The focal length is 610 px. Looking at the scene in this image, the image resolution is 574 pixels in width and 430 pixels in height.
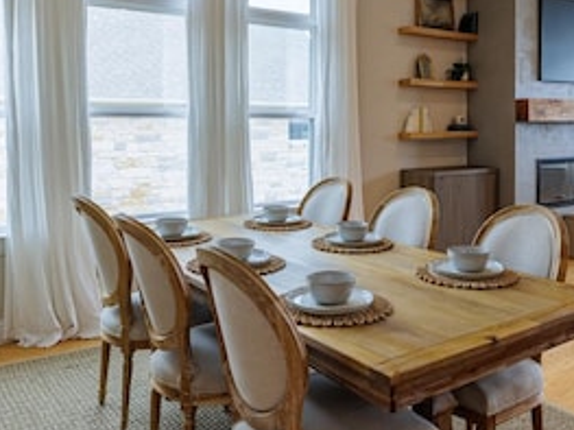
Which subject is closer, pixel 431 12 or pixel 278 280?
pixel 278 280

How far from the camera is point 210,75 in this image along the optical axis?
3.85 m

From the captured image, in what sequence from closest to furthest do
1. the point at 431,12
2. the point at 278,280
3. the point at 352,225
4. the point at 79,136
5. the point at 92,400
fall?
the point at 278,280 → the point at 352,225 → the point at 92,400 → the point at 79,136 → the point at 431,12

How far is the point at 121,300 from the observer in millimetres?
2396

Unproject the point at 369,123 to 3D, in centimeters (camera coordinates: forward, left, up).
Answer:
(482, -68, 75)

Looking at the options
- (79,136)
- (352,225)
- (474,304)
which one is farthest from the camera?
(79,136)

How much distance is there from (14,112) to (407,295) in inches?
97.6

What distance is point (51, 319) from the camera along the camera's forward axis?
3.59 metres

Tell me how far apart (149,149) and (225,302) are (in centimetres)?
254

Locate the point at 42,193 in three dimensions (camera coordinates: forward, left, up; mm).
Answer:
(3482, 1322, 145)

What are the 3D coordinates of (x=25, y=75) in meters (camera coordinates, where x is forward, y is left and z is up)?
(3.34, 1.40, 0.77)

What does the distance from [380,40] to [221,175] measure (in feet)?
5.97

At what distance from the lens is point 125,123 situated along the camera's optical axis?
3.85m

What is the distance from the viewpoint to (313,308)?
1664mm

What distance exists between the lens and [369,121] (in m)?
4.81

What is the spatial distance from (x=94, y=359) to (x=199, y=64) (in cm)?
178

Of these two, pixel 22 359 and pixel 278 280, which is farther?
pixel 22 359

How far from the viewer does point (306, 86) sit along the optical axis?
14.8 ft

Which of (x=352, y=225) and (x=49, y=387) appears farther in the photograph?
(x=49, y=387)

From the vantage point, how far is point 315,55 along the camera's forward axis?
4413 mm

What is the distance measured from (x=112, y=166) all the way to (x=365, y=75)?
81.7 inches

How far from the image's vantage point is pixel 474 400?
187 cm

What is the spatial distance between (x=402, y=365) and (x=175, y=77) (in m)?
2.99
